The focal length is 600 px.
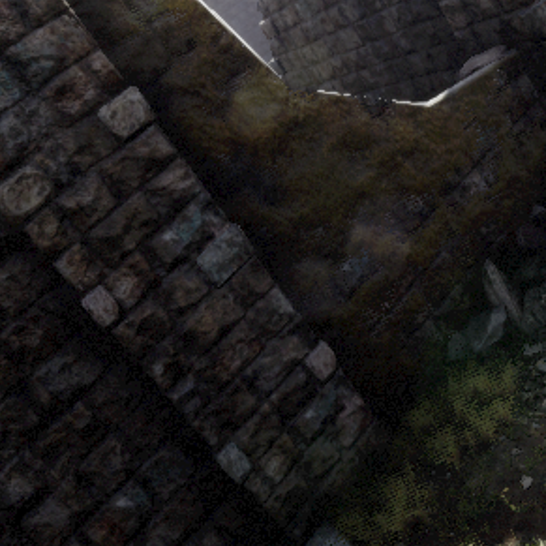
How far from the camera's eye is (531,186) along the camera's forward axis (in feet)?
22.8

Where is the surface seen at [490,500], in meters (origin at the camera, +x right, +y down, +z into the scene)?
(1.80, 1.81, 5.26)

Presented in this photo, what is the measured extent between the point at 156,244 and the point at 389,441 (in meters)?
3.09

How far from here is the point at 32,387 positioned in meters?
5.14

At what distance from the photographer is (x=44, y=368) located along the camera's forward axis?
5.14 meters

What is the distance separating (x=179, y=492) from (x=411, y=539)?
204 cm

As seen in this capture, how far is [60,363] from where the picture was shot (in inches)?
204

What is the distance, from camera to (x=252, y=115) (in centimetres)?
546

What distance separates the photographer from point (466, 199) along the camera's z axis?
6.60 meters

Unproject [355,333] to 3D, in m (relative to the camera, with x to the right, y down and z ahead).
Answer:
(0.85, 0.57, 6.26)

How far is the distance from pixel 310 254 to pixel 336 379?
1.20 meters

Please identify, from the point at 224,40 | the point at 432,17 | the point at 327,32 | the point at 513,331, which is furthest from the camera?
the point at 327,32

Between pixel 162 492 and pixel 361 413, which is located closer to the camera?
pixel 162 492

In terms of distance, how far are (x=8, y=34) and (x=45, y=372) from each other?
104 inches

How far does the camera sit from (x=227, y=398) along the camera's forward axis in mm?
5493

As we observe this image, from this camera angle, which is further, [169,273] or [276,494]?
[276,494]

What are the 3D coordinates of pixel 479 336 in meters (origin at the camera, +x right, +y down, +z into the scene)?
(2.26, 0.66, 6.66)

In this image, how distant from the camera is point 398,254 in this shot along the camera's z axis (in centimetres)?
634

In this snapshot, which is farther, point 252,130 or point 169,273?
point 252,130

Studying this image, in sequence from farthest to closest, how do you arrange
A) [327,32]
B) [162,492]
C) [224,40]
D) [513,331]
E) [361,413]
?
[327,32]
[513,331]
[361,413]
[162,492]
[224,40]

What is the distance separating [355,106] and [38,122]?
118 inches

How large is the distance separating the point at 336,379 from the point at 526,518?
1.89 meters
